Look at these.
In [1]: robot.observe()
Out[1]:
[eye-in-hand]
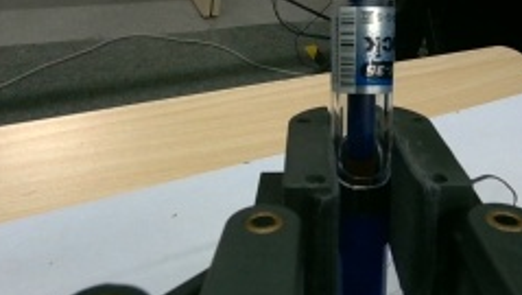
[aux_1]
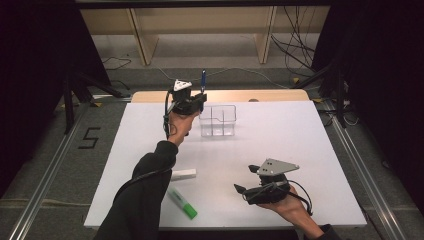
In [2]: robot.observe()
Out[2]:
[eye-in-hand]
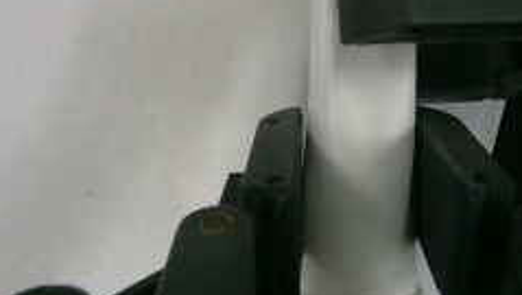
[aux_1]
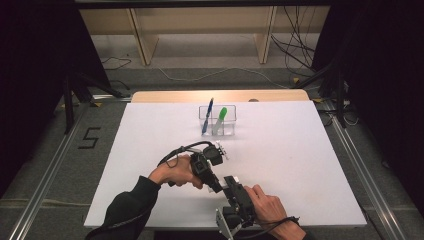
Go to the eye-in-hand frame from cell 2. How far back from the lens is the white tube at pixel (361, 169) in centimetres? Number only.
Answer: 7.8
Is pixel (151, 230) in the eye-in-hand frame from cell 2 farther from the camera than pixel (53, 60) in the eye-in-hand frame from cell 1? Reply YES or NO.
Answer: NO
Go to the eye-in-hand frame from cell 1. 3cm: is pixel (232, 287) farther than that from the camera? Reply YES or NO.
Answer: YES
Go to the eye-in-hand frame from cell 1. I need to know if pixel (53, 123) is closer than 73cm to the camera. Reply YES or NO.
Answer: YES
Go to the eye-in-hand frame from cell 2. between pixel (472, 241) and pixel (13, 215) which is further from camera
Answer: pixel (13, 215)
